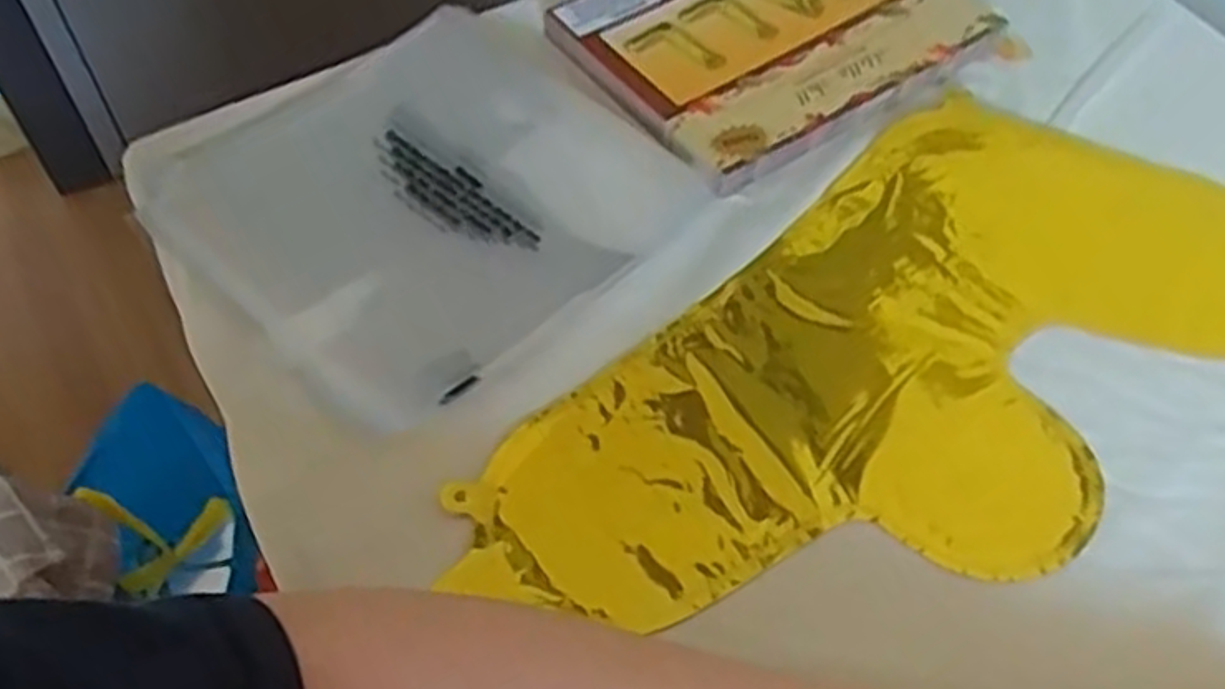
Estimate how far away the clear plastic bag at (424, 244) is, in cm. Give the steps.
Endpoints: (265, 338), (586, 92)
True size: about 20.2 cm
Size in pixels = sqrt((586 - 265)^2 + (338 - 92)^2) = 404 px
Focal length: about 1100 px
Depth = focal length * true size / size in pixels = 1100 * 20.2 / 404 = 55.0 cm
